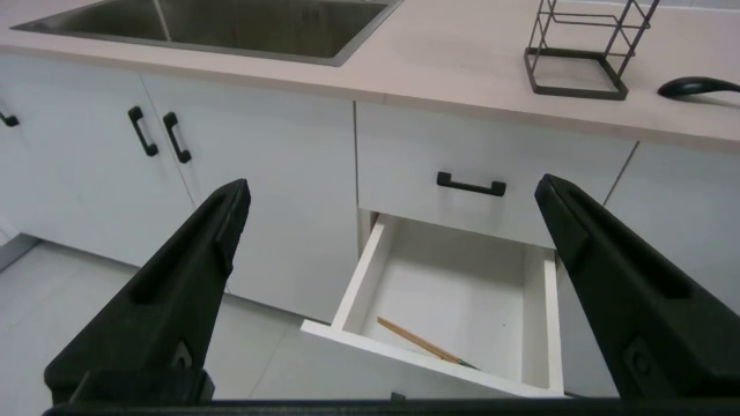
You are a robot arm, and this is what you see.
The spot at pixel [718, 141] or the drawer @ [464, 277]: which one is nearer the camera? the spot at pixel [718, 141]
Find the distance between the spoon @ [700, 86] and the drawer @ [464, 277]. 482 mm
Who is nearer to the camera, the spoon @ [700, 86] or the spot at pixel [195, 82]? the spoon @ [700, 86]
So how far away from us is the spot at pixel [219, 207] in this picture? 114 mm
